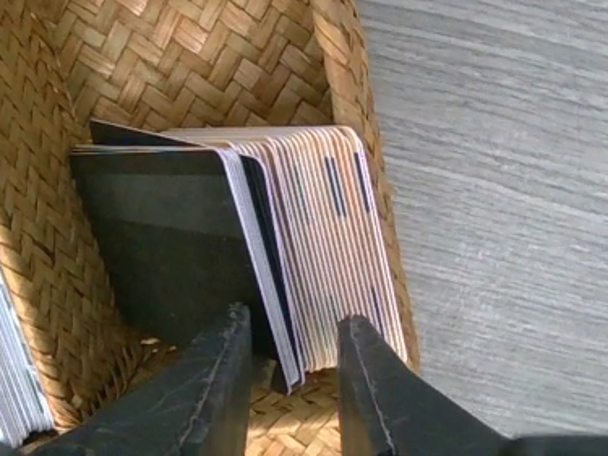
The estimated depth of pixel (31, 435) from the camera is 0.185 meters.
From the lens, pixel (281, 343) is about 0.151 meters away.
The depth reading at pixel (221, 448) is 0.098 meters.
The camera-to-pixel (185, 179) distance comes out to 0.155 meters.
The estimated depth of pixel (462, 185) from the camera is 0.212 meters.
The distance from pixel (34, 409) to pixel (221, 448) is 0.104 meters.
